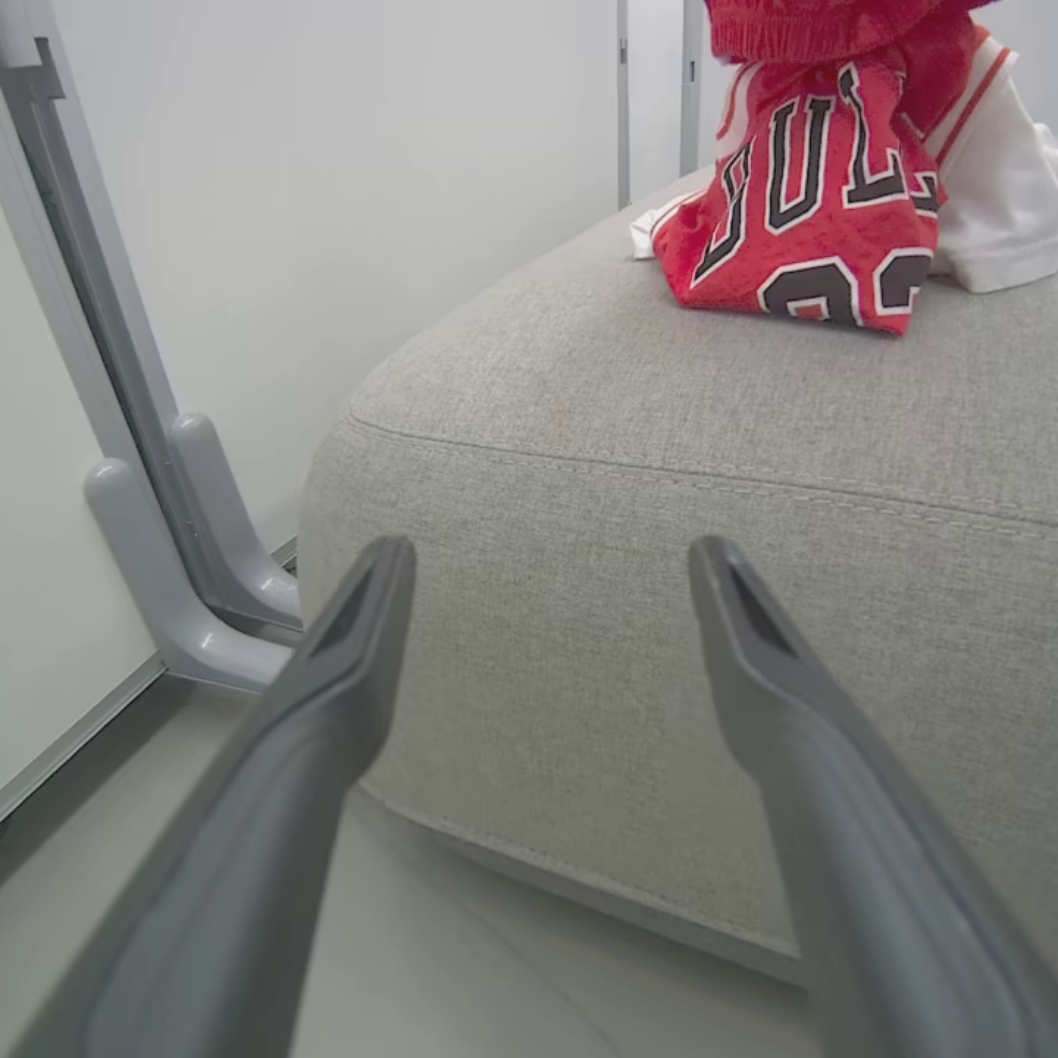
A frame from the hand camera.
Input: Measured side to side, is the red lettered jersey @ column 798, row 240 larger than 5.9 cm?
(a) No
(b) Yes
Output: (b)
